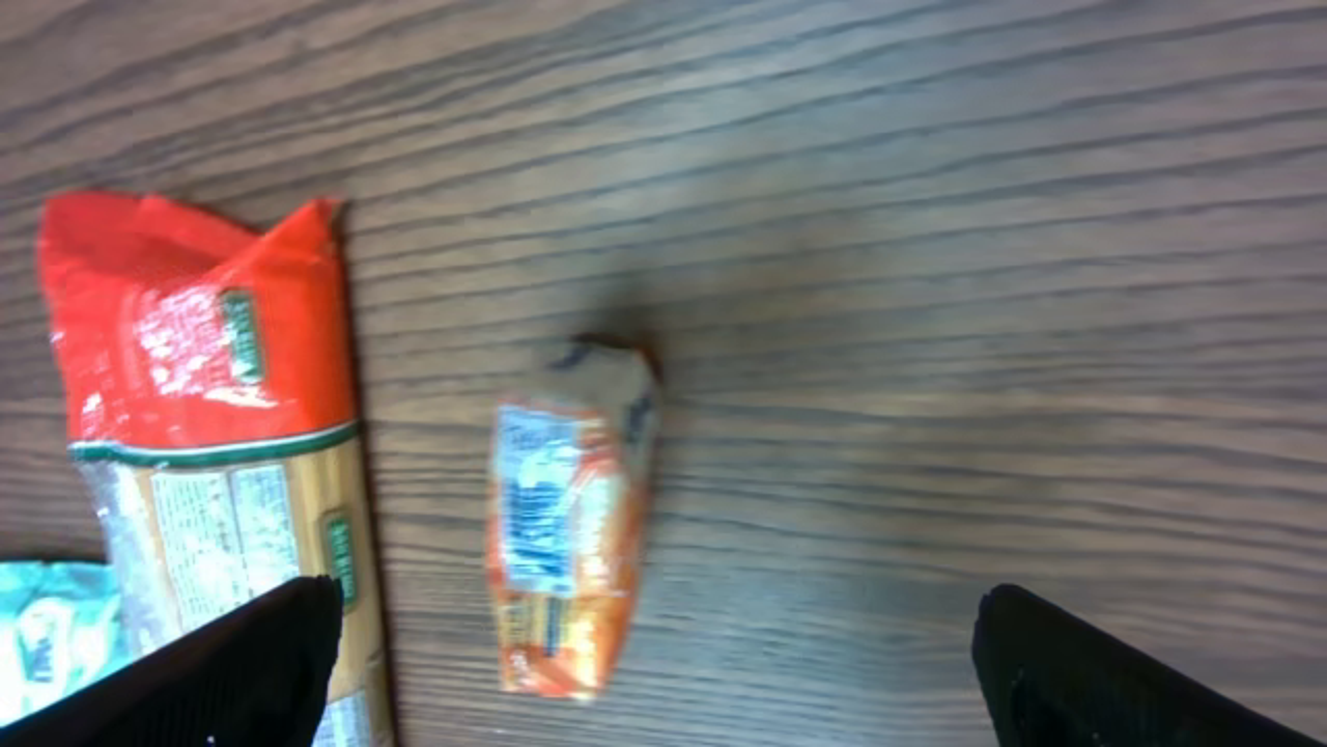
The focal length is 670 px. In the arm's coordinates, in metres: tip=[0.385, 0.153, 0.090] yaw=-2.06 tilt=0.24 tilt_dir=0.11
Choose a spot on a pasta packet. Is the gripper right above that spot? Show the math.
Pasta packet: pixel (200, 333)
Going straight down, the gripper lands at: (707, 417)
Offset right in the picture ≈ -0.126 m
Offset up in the picture ≈ 0.027 m
Picture right, in the arm's axes = (cos(yaw), sin(yaw)) = (cos(-2.06), sin(-2.06)) = (-0.470, -0.883)
Picture up, in the arm's axes = (-sin(yaw), cos(yaw)) = (0.883, -0.470)
Move = offset right × picture right + offset up × picture up = -0.126 × (-0.470, -0.883) + 0.027 × (0.883, -0.470) = (0.083, 0.099) m
Target = tip + move = (0.385, 0.153) + (0.083, 0.099) = (0.468, 0.252) m
Distance to move = √(0.083² + 0.099²) = 0.129 m
Lined up (within 0.02 m)? 0.129 ≥ 0.02, so no
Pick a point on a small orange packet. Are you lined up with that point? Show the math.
Small orange packet: pixel (577, 422)
Going straight down, the gripper lands at: (707, 417)
Offset right in the picture ≈ -0.023 m
Offset up in the picture ≈ 0.014 m
Picture right, in the arm's axes = (cos(yaw), sin(yaw)) = (cos(-2.06), sin(-2.06)) = (-0.470, -0.883)
Picture up, in the arm's axes = (-sin(yaw), cos(yaw)) = (0.883, -0.470)
Move = offset right × picture right + offset up × picture up = -0.023 × (-0.470, -0.883) + 0.014 × (0.883, -0.470) = (0.023, 0.014) m
Target = tip + move = (0.385, 0.153) + (0.023, 0.014) = (0.408, 0.167) m
Distance to move = √(0.023² + 0.014²) = 0.027 m
Lined up (within 0.02 m)? 0.027 ≥ 0.02, so no
